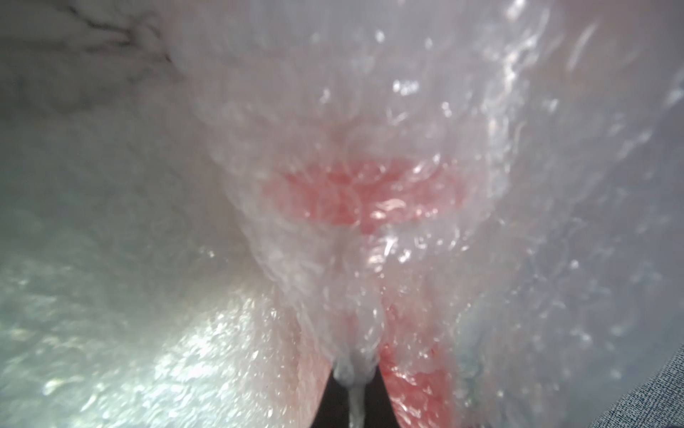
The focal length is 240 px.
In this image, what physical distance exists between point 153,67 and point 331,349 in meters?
0.113

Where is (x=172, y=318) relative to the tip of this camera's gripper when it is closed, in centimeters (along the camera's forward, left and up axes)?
(0.0, 7.1, 1.3)

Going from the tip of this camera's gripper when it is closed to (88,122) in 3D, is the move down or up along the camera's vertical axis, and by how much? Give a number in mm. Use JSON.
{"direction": "up", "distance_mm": 76}

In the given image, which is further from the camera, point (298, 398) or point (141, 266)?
point (298, 398)

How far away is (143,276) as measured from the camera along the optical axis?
8.6 centimetres

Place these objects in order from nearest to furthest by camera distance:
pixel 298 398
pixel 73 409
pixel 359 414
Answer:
pixel 359 414 < pixel 73 409 < pixel 298 398

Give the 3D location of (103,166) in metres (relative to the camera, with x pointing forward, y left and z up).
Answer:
(0.072, 0.075, 0.015)

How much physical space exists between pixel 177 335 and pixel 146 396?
2.6 centimetres

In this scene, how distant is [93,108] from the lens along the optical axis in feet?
0.222

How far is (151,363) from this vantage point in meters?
0.095

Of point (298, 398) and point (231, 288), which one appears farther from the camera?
point (298, 398)

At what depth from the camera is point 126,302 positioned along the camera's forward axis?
0.278 feet

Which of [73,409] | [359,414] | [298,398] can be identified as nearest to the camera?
[359,414]

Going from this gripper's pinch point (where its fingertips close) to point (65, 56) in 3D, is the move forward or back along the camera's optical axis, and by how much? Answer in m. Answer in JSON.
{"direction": "back", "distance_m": 0.032}

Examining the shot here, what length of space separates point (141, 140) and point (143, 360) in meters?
0.078

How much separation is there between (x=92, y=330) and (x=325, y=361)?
80 millimetres

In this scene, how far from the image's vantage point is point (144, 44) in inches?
2.75

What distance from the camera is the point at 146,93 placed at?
7.3 cm

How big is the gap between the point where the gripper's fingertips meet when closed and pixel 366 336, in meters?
0.009

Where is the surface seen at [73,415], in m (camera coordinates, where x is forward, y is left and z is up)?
(0.085, 0.098, -0.065)

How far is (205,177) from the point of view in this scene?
0.287 feet

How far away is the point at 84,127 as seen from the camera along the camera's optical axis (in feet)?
0.223

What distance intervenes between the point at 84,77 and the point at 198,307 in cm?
8.0

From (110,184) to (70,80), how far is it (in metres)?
0.027

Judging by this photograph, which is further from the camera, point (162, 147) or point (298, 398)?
point (298, 398)

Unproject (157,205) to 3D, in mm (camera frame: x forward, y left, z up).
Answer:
(82, 66, 4)

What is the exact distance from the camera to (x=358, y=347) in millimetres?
85
